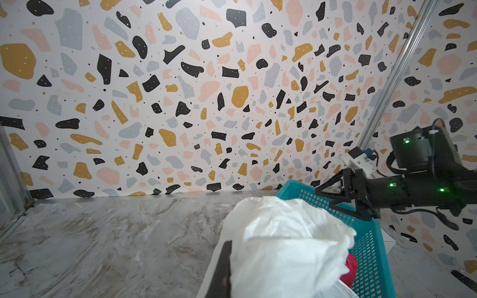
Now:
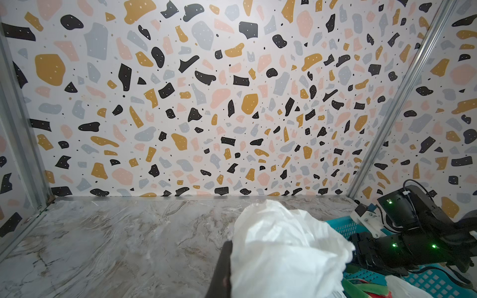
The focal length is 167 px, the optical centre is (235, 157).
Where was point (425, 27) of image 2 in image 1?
[413, 17]
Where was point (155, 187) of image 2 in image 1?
[144, 186]
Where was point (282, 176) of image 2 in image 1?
[275, 170]
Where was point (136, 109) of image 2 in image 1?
[119, 103]
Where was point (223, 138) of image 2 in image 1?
[213, 133]
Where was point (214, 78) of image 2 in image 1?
[201, 70]
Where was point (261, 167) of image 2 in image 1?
[253, 162]
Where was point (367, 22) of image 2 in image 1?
[356, 11]
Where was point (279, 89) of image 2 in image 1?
[270, 80]
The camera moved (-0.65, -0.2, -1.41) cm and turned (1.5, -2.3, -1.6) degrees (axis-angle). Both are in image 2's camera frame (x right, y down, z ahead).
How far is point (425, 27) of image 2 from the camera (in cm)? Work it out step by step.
In image 1: (413, 17)
Lens distortion: small, but non-square pixels can throw off triangulation
Depth by eye ≈ 59.2 cm
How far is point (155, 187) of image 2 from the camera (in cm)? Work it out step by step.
In image 1: (144, 186)
Lens distortion: small
With the camera's turn undone = (144, 186) rotated by (-1.5, 2.3, 1.6) degrees = (151, 187)
Shift in x = 151 - 155 = -4 px, too small to triangulate
Depth by eye ≈ 58.0 cm
